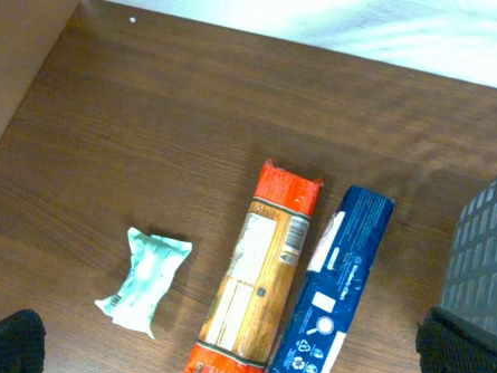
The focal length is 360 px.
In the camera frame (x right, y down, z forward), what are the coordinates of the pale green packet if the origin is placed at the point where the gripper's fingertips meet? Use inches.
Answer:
-4.2, 1.2, 14.0
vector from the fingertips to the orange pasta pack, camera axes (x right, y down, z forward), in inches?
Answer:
-0.5, 5.1, 12.3
